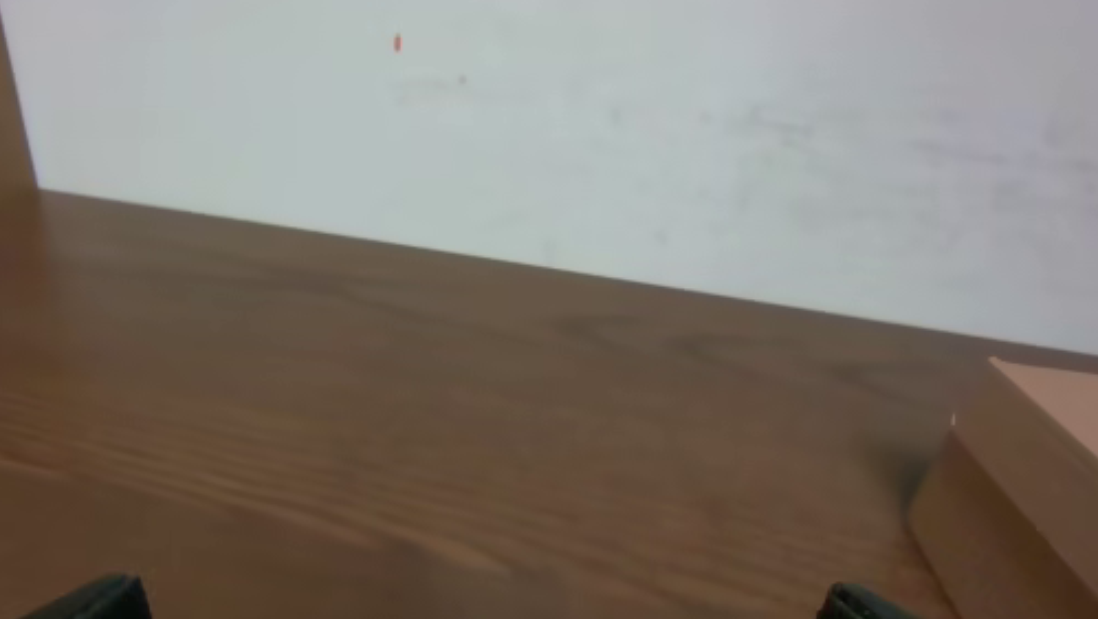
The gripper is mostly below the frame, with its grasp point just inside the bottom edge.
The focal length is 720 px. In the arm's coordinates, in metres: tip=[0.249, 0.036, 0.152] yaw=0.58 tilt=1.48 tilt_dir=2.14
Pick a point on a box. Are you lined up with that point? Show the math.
Box: pixel (1041, 509)
Going straight down, the gripper lands: below the picture
Offset right in the picture ≈ 0.233 m
Offset up in the picture ≈ 0.146 m
Picture right, in the arm's axes = (cos(yaw), sin(yaw)) = (cos(0.58), sin(0.58)) = (0.836, 0.548)
Picture up, in the arm's axes = (-sin(yaw), cos(yaw)) = (-0.548, 0.836)
Move = offset right × picture right + offset up × picture up = 0.233 × (0.836, 0.548) + 0.146 × (-0.548, 0.836) = (0.115, 0.250) m
New position = tip + move = (0.249, 0.036) + (0.115, 0.250) = (0.364, 0.286) m
Distance to move = √(0.115² + 0.250²) = 0.275 m
Lined up (within 0.02 m)? 0.275 ≥ 0.02, so no
